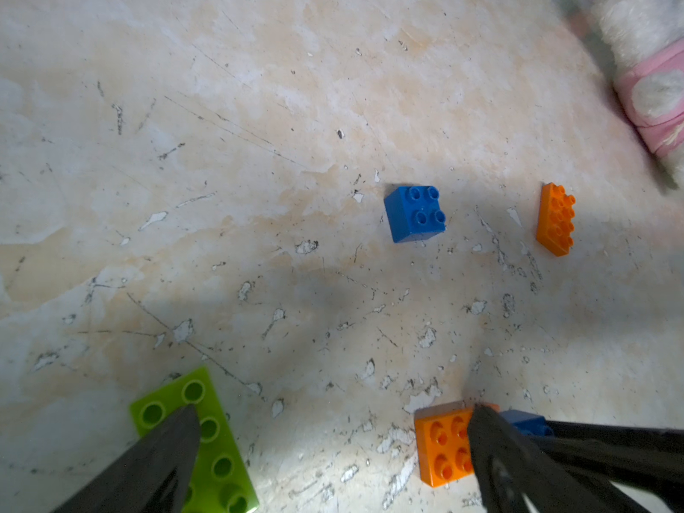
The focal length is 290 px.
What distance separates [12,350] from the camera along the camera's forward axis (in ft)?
0.369

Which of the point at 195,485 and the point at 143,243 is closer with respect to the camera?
the point at 195,485

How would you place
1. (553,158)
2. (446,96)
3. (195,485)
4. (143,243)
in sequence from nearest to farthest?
1. (195,485)
2. (143,243)
3. (446,96)
4. (553,158)

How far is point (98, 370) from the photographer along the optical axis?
0.400 ft

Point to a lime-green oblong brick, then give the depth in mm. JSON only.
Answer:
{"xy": [222, 443], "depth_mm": 124}

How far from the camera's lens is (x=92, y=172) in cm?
13.9

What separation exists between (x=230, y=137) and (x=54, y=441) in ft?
0.517

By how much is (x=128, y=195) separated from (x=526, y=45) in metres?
0.464

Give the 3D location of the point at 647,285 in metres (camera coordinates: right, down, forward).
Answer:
(0.360, 0.032, 0.343)

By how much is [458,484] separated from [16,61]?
1.064 feet

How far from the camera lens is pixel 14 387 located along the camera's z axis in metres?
0.110

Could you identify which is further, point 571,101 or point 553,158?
point 571,101

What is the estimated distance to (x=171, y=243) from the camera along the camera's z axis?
0.146 meters

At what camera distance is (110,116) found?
0.149 meters

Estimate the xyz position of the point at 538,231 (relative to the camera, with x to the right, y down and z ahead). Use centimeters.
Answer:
(18.6, -2.2, 27.4)

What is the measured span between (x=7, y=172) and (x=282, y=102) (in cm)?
14.4

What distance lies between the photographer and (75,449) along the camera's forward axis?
113mm

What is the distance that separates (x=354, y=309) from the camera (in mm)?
178
